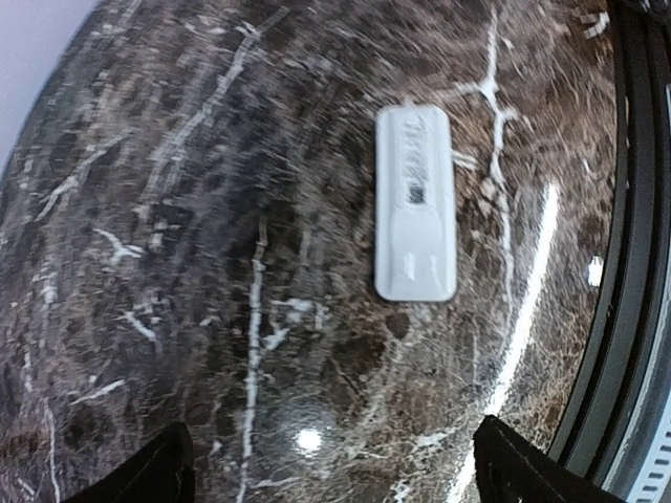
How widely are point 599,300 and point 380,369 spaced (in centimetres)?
15.7

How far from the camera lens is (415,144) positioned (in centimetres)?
21.7

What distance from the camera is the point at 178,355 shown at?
25.1cm

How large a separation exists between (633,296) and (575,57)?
0.655 ft

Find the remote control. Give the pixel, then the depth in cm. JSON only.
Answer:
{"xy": [415, 205], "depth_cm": 21.0}

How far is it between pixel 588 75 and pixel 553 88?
43 millimetres

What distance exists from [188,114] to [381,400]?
0.923ft

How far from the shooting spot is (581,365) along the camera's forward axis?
18.7 cm

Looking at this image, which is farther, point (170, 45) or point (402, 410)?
point (170, 45)

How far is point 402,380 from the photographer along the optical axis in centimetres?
21.4

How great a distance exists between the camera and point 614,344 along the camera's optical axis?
0.183m

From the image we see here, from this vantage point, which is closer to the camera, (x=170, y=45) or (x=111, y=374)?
(x=111, y=374)

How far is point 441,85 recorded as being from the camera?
0.800 ft

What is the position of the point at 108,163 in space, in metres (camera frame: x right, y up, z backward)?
(-0.217, 0.089, -0.306)

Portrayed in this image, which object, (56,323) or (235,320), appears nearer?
(235,320)

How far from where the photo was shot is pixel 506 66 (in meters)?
0.235

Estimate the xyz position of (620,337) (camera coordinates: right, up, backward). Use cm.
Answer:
(19.9, -5.8, -18.3)

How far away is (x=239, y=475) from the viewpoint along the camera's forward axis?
0.223m
